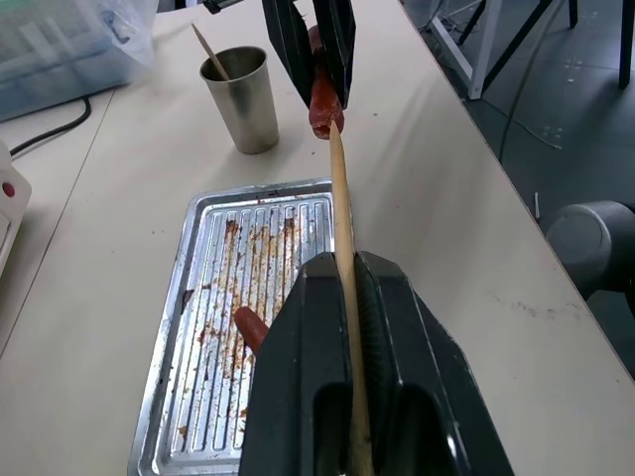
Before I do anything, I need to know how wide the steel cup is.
About 5.0 centimeters
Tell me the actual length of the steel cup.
About 9.7 centimeters
